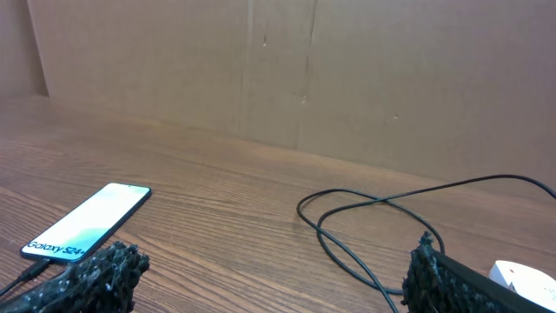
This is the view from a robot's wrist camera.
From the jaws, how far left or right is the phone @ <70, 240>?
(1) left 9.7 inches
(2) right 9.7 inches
1

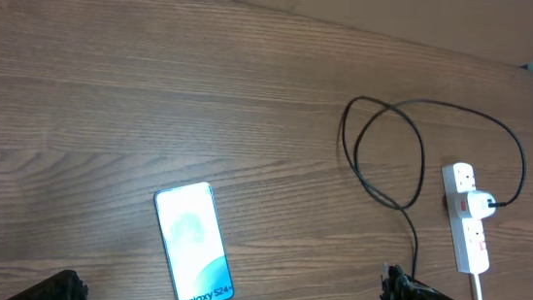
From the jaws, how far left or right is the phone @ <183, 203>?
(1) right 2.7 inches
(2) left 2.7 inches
2

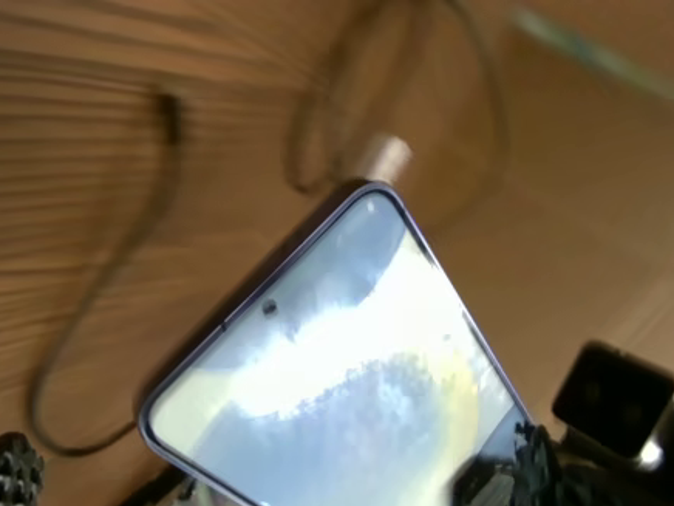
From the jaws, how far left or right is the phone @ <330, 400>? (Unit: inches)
right 0.5 inches

